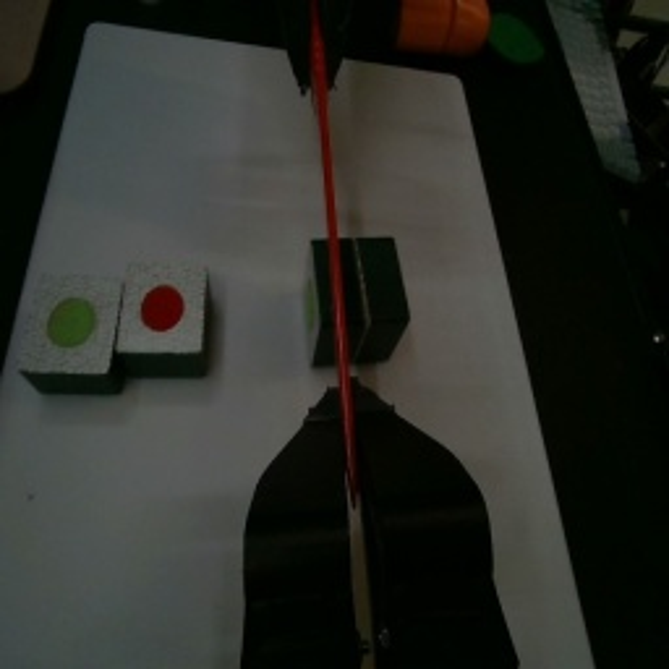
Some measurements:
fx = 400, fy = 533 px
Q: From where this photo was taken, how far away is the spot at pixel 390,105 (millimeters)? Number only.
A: 259
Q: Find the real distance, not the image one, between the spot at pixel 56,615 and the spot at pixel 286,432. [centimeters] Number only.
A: 9.4
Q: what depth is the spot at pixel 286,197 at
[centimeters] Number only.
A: 21.7
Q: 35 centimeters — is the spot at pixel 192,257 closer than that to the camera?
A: Yes
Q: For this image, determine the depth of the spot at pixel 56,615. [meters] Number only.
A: 0.139
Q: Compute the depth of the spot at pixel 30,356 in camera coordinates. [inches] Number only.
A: 6.0
